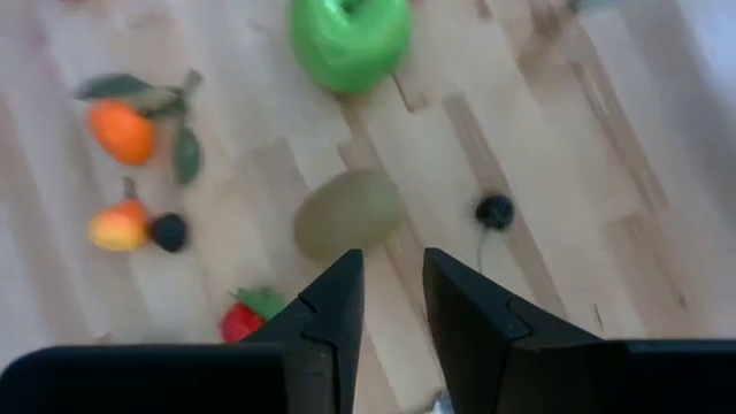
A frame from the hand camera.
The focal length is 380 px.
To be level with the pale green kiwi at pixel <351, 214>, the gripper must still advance 4.2 in.
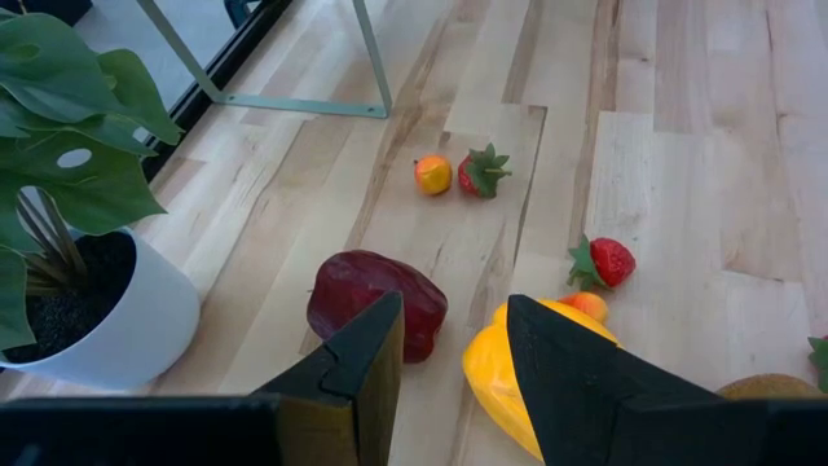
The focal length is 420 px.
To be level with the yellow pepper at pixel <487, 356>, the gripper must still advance 3.2 in.
